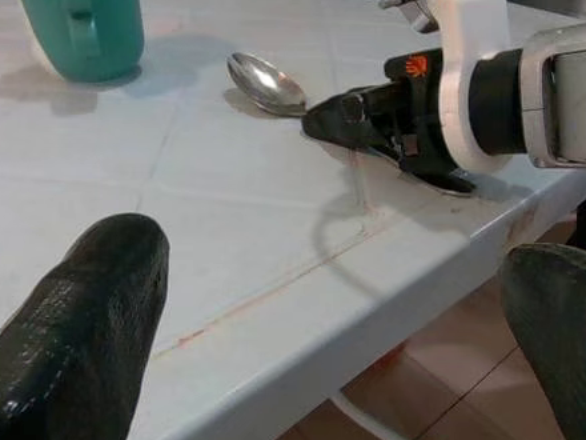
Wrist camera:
[request] For this photo, is point 101,404 or point 561,88 closer to the camera?
A) point 561,88
B) point 101,404
[reply] B
[request] depth from camera for point 205,195
A) 64 mm
B) 132 mm
C) 270 mm
[reply] C
[request] What distance separates point 240,179 from the camera?
A) 140 mm
B) 282 mm
C) 70 mm
D) 35 mm
[reply] B
[request] Distance of point 19,228 from the lens?
A) 133 mm
B) 72 mm
C) 245 mm
D) 39 mm
[reply] C
